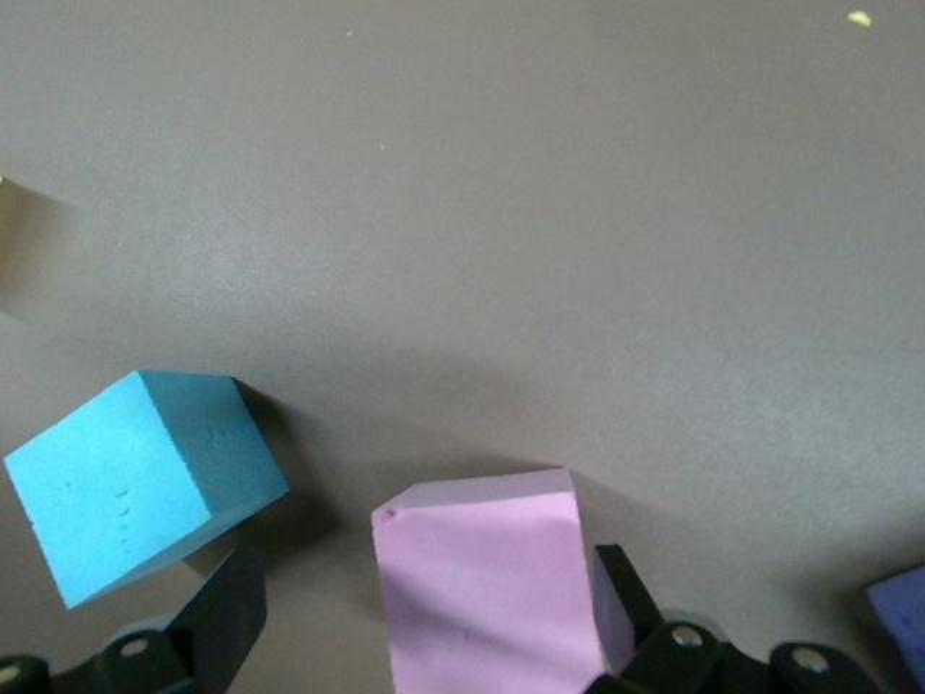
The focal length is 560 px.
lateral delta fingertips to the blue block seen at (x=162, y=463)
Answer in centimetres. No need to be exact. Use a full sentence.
Centering the tool tip on the blue block seen at (x=162, y=463) calls for a sideways translation of 9 centimetres to the left.
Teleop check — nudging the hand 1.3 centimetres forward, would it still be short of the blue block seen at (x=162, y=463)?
Yes
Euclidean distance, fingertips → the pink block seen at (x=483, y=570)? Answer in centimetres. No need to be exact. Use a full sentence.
The pink block seen at (x=483, y=570) lies roughly 2 centimetres from the fingertips.
